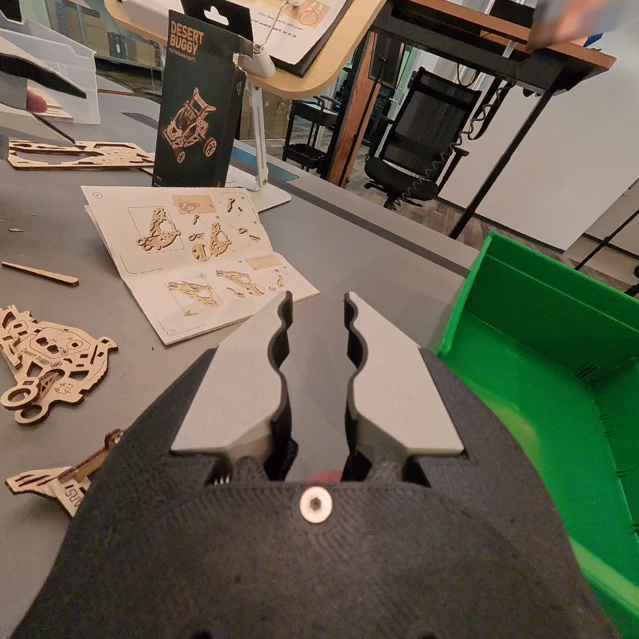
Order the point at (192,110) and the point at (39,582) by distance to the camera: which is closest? point at (39,582)
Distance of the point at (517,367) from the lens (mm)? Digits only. 306
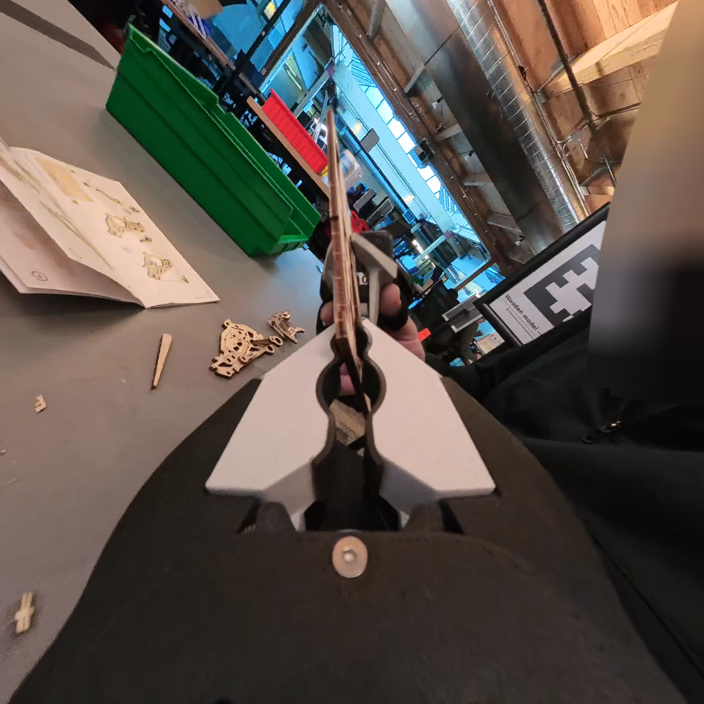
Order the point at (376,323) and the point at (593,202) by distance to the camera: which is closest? point at (376,323)
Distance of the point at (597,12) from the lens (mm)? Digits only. 2618
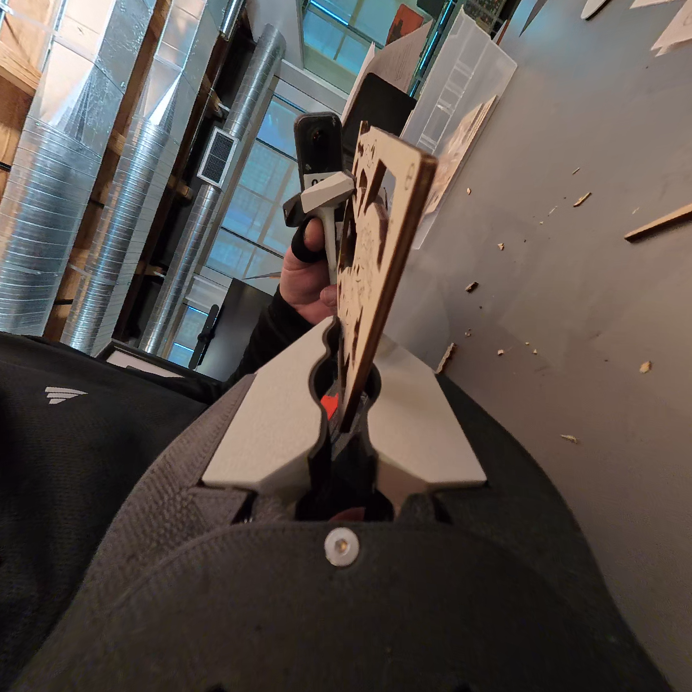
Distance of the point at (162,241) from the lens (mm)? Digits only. 4173
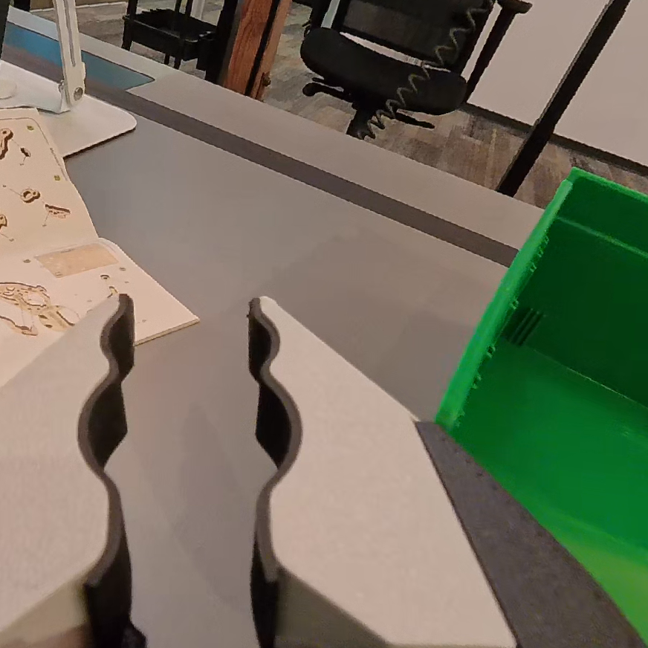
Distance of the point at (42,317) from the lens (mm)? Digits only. 259
